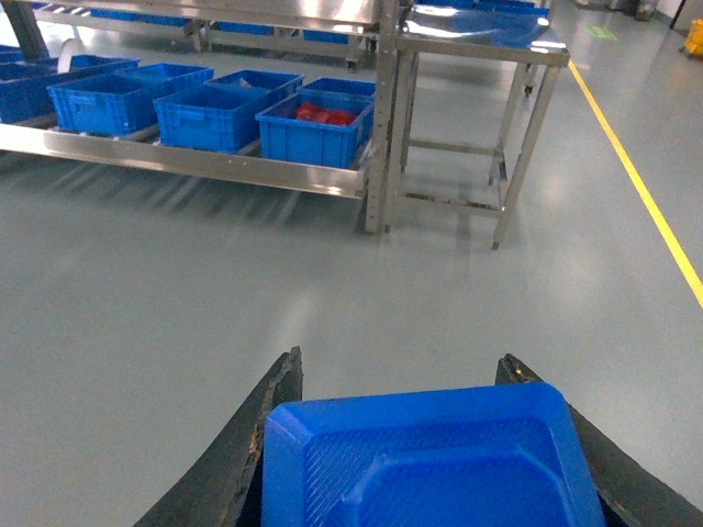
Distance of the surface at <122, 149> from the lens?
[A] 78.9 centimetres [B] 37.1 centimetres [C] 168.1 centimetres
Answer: C
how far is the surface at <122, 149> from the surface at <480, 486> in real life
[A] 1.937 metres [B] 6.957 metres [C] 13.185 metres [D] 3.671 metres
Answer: A
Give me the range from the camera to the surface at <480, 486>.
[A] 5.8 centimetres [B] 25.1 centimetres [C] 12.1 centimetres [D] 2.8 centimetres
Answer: A
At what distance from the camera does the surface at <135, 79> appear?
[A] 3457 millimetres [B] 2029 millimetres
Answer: B
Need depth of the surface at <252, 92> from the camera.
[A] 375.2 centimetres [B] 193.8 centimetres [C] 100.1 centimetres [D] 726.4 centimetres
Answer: B
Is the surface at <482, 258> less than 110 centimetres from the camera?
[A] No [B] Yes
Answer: A
